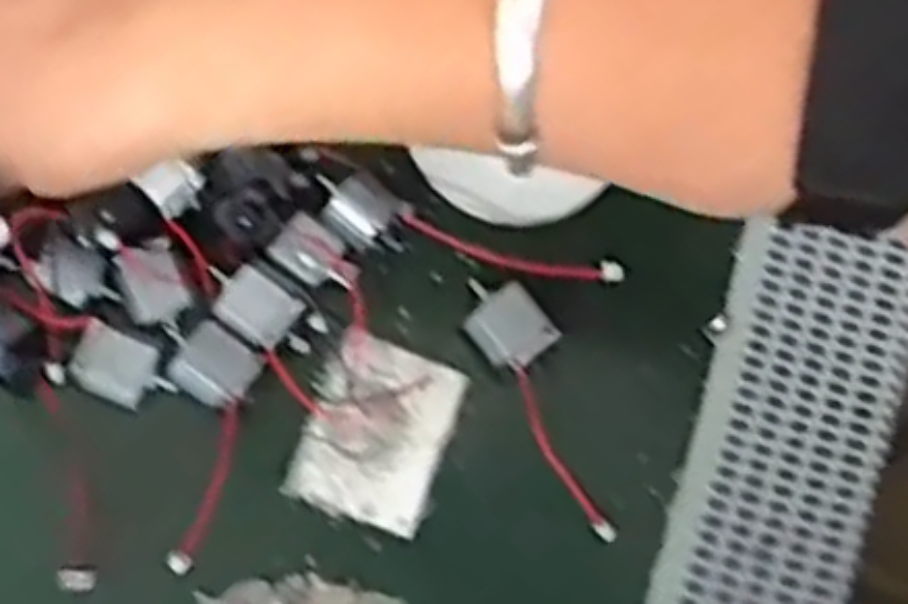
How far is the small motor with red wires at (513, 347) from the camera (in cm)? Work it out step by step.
Opposite edges: (473, 309), (615, 538)
True span ≈ 7.2 cm
Span in the image = √((615 − 473)² + (538 − 309)²) = 269 px
Focal length ≈ 1280 px
Depth = focal length × true span / span in the image = 1280 × 7.2 / 269 = 34.3 cm
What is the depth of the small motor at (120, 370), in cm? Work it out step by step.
Opposite edges: (73, 347), (157, 383)
True span ≈ 2.4 cm
Span in the image = √((157 − 73)² + (383 − 347)²) = 91 px
Depth = focal length × true span / span in the image = 1280 × 2.4 / 91 = 33.8 cm
